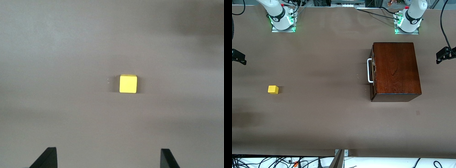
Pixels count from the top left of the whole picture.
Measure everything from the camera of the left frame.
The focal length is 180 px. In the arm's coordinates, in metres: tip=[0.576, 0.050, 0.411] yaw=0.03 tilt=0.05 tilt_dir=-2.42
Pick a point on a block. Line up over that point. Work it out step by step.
Block: pixel (128, 84)
Where the gripper would land: (121, 91)
Gap right in the picture ≈ 0.021 m
Gap up in the picture ≈ 0.021 m
Picture right, in the arm's axes = (cos(yaw), sin(yaw)) = (cos(0.03), sin(0.03)) = (1.000, 0.030)
Picture up, in the arm's axes = (-sin(yaw), cos(yaw)) = (-0.030, 1.000)
Move = gap right × picture right + gap up × picture up = 0.021 × (1.000, 0.030) + 0.021 × (-0.030, 1.000) = (0.020, 0.022) m
Goal = tip + move = (0.576, 0.050) + (0.020, 0.022) = (0.596, 0.072) m
Distance to move = √(0.020² + 0.022²) = 0.030 m
Lined up before the move (within 0.02 m)? 0.030 ≥ 0.02, so no
